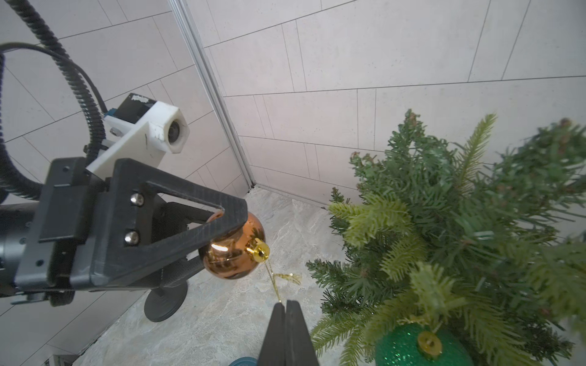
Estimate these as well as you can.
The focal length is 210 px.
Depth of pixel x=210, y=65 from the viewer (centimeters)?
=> 62.8
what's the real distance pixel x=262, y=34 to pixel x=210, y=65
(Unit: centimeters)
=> 23.6
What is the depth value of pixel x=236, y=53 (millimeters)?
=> 546
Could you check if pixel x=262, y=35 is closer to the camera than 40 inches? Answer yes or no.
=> yes
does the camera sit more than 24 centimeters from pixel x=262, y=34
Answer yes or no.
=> yes
